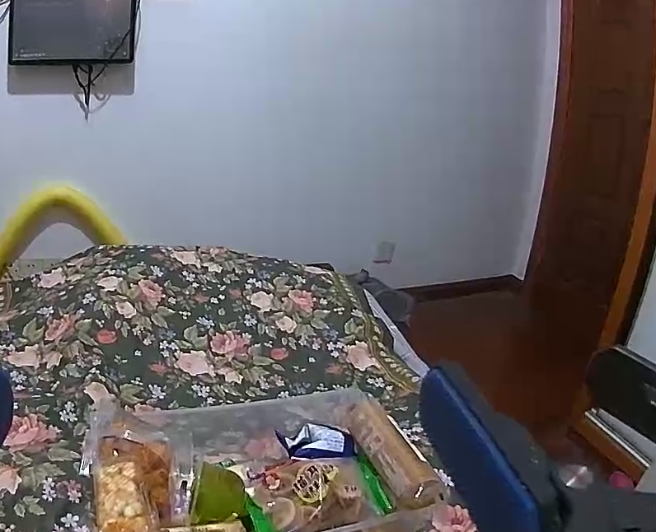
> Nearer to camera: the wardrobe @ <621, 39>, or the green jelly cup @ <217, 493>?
the green jelly cup
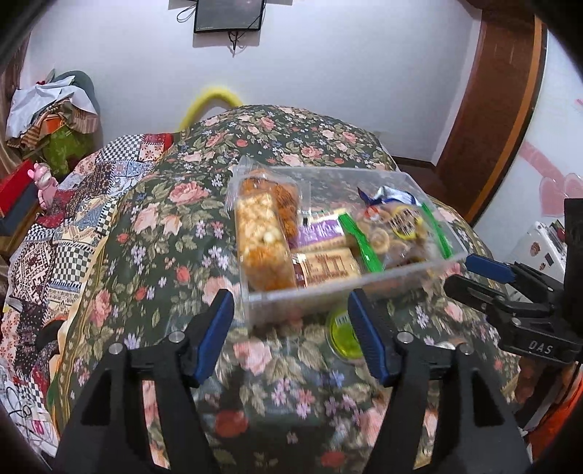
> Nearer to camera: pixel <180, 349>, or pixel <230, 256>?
pixel <180, 349>
